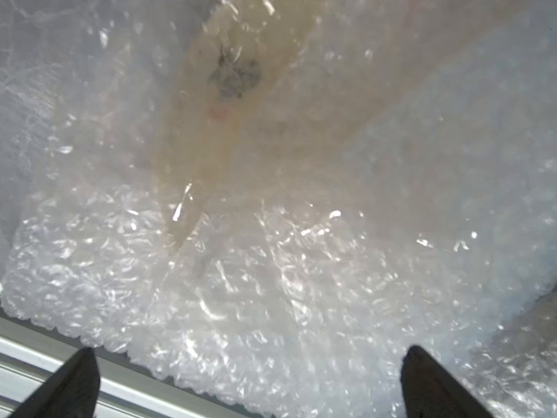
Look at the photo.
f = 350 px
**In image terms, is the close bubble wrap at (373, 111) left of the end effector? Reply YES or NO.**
NO

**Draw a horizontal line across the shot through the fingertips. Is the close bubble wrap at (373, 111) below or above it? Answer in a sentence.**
In the shot, the close bubble wrap at (373, 111) is above the fingertips.

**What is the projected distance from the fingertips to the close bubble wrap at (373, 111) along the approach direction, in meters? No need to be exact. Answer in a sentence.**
Counting only the direction the gripper points, the close bubble wrap at (373, 111) is ahead of the jaw tips by 0.08m.

